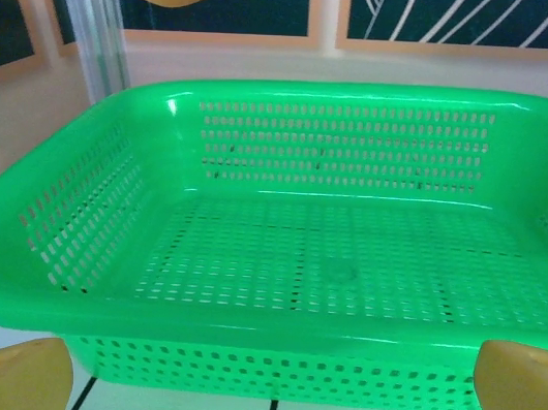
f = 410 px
Roughly how far is the green basket at column 247, row 323 from the point at column 34, row 358 in the actual scene?
Answer:
approximately 65 millimetres
Estimate the camera's range to the point at column 130, row 260.
Answer:
approximately 285 millimetres
how much further back is the point at column 308, row 228 compared to the green basket at column 247, row 323
Answer:
approximately 200 millimetres
Depth reading at the point at column 66, row 304?
Answer:
approximately 136 millimetres
How much extra distance from the camera does the point at column 150, row 29 have compared with the point at column 513, row 368?
Answer:
approximately 391 millimetres
What's the length of the vector from the point at column 66, row 304 to the point at column 150, row 29?
Answer:
approximately 419 millimetres
Does the point at column 545, row 316 or the point at column 34, row 358 sit farther from the camera?
Answer:
the point at column 545, row 316
How far apart are the point at column 308, row 228 and the point at column 545, row 316 in real space, point to point?
Answer:
approximately 169 millimetres
